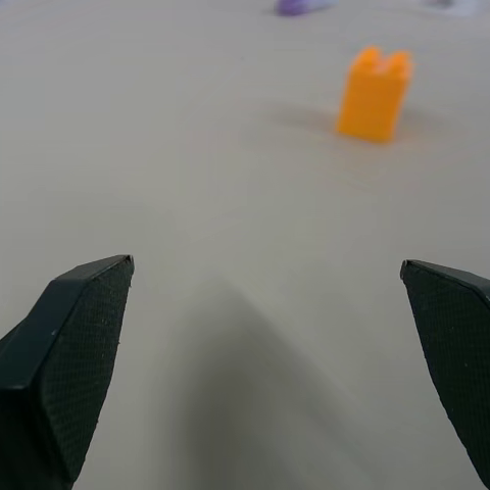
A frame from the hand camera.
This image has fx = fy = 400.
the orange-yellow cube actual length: 1.8 inches
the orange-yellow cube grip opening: 1.2 inches
